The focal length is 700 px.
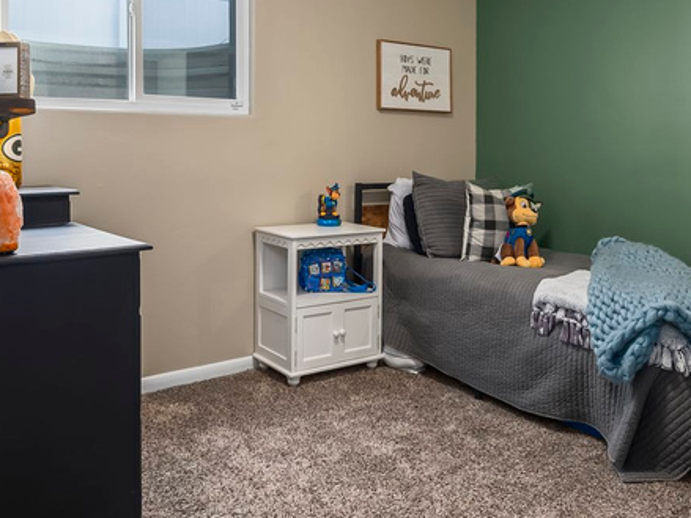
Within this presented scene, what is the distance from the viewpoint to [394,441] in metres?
3.00

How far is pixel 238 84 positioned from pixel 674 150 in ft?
7.87

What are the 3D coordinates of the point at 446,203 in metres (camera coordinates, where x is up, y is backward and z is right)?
(0.33, -3.94, 0.58)

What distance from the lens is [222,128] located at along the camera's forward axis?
12.1 ft

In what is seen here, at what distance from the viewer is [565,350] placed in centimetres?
298

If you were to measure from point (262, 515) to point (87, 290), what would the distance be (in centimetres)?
97

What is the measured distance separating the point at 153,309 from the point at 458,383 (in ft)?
5.18

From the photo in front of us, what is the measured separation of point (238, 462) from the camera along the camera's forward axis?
2819 millimetres

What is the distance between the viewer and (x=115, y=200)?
341 centimetres

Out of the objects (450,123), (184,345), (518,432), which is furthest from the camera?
(450,123)

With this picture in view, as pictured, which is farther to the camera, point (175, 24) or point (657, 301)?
point (175, 24)

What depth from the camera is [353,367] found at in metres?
3.93

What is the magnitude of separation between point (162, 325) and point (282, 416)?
2.61ft

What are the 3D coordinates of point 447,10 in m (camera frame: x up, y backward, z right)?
(1.69, -4.51, 0.69)

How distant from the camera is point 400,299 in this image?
12.9ft

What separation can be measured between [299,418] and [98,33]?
6.71 feet

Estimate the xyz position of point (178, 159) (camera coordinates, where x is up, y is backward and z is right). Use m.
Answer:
(0.53, -3.57, -0.84)

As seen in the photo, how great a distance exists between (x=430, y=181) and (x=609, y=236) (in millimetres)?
1047

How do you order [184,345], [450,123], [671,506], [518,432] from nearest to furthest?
[671,506]
[518,432]
[184,345]
[450,123]

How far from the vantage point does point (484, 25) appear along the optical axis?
461 centimetres

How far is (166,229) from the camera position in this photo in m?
3.56
